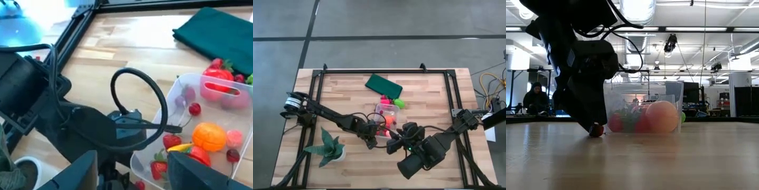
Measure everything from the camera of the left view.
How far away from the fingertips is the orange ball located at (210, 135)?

Roughly 27 cm.

